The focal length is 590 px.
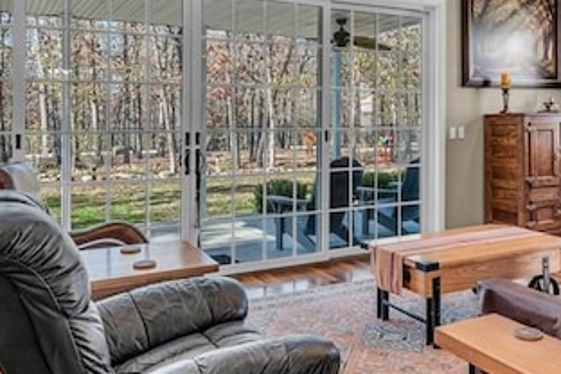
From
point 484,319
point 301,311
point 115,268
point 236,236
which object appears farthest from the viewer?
point 236,236

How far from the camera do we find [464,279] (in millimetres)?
3198

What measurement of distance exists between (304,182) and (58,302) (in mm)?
3643

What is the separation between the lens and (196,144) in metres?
4.56

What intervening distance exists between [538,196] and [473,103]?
1.07m

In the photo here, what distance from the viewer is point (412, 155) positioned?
540 cm

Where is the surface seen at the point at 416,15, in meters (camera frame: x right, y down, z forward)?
(1.27, -1.61, 5.25)

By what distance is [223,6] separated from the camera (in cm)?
456

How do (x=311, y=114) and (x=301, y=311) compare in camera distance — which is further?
(x=311, y=114)

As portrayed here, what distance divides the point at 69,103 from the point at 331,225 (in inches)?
90.9

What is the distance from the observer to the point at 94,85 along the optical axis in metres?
4.25

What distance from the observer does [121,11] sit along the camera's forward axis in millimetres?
4277

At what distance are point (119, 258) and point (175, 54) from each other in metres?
1.99

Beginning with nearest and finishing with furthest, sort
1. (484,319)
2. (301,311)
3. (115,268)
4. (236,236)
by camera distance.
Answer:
(484,319) < (115,268) < (301,311) < (236,236)

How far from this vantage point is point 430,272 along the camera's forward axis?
10.1 feet

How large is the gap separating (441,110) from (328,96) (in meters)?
1.15

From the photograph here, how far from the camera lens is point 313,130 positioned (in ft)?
16.3

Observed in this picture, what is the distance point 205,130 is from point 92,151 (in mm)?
813

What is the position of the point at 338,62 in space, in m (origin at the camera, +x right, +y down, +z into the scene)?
(0.51, -1.09, 4.99)

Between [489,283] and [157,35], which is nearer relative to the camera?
[489,283]

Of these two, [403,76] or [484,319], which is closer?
[484,319]

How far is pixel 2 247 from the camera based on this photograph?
1329 mm

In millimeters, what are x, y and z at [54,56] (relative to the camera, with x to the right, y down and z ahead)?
(-1513, -899, 4129)
